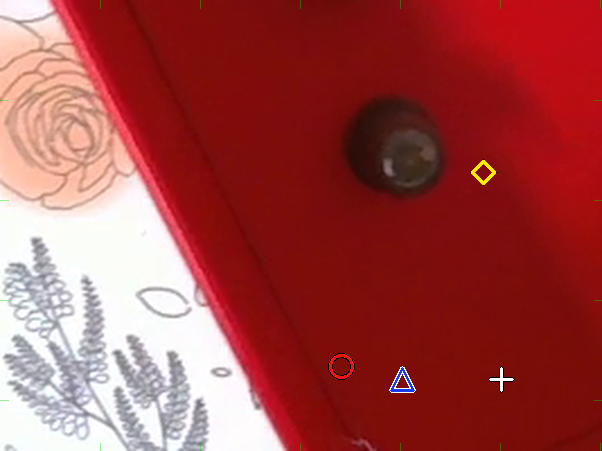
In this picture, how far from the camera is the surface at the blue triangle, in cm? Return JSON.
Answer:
{"result_cm": 16.3}
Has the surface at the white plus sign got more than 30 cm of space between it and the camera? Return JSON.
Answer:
{"result": false}
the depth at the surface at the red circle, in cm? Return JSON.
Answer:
{"result_cm": 16.3}
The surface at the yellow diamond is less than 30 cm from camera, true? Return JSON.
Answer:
{"result": true}
